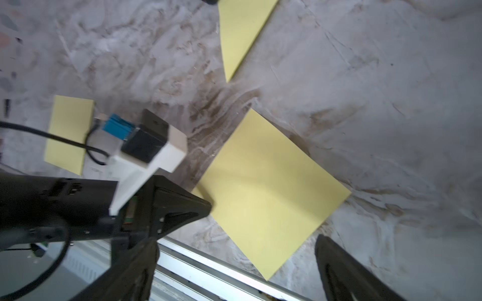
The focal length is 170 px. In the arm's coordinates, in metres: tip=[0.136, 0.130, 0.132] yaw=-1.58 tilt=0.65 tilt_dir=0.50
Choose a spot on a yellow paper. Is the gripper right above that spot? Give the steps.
Yellow paper: pixel (273, 195)
Spot straight below the gripper: (273, 203)
Error right in the picture ≈ 0.001 m
Error up in the picture ≈ 0.009 m
Picture right, in the arm's axes = (cos(yaw), sin(yaw)) = (cos(-1.58), sin(-1.58)) = (-0.009, -1.000)
Picture up, in the arm's axes = (-sin(yaw), cos(yaw)) = (1.000, -0.009)
Move = error right · picture right + error up · picture up = 0.001 · (-0.009, -1.000) + 0.009 · (1.000, -0.009) = (0.009, -0.001) m
Goal = tip + move = (0.136, 0.130) + (0.009, -0.001) = (0.145, 0.129) m
Distance to move = √(0.009² + (-0.001)²) = 0.009 m
Lined up (within 0.02 m)? 0.009 < 0.02, so yes
